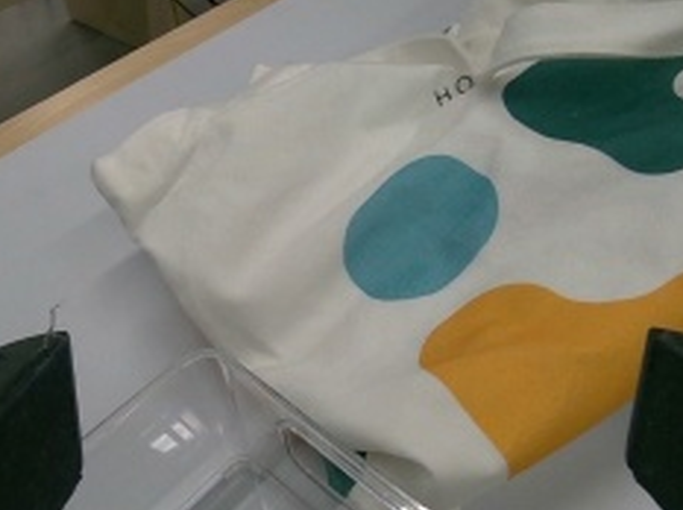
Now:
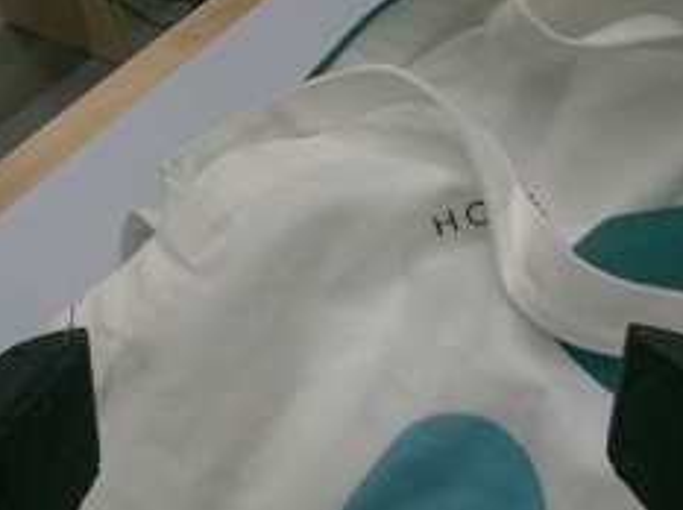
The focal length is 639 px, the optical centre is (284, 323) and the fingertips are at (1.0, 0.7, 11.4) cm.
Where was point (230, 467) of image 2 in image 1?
[274, 202]
